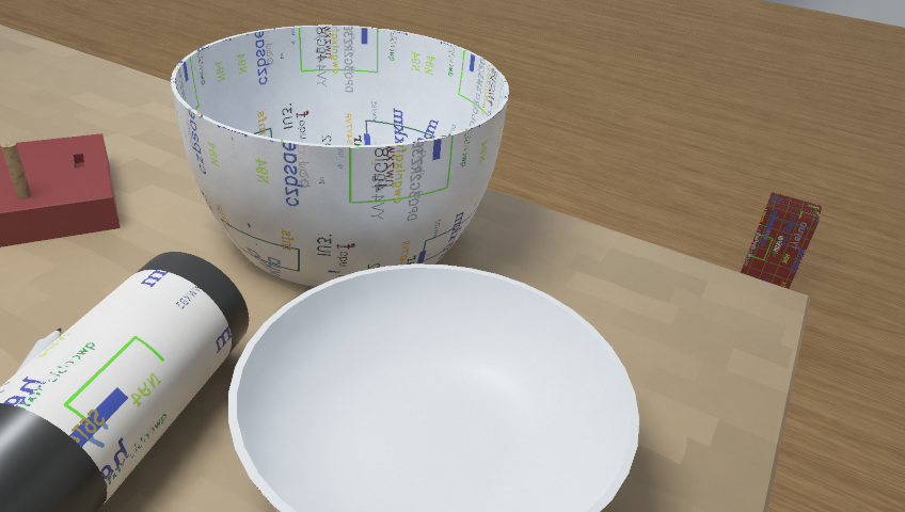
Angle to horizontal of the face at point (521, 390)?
32 deg
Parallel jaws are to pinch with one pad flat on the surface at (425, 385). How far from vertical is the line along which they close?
3 deg
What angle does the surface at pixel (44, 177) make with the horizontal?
0 deg
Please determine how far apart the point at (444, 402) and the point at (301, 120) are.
24 centimetres
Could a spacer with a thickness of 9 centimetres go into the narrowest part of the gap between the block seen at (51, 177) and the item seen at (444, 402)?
yes
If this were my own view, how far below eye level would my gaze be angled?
34 deg
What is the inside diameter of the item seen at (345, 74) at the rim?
17 centimetres
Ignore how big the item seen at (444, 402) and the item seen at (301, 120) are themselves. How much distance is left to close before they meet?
2 centimetres
